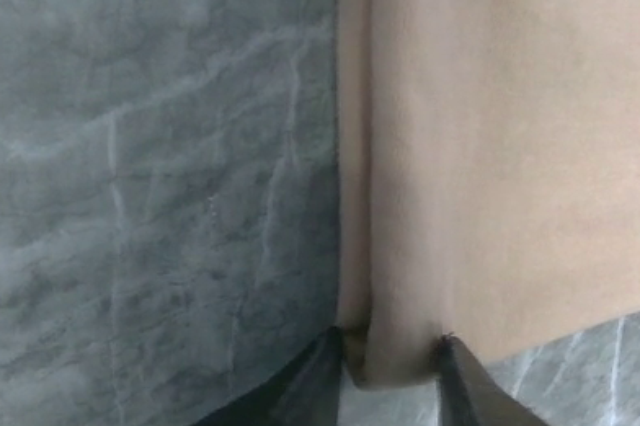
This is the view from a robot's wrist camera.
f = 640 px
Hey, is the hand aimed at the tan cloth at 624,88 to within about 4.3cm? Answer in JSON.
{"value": false}
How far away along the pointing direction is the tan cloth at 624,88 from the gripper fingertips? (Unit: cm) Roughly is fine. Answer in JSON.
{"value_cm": 6}
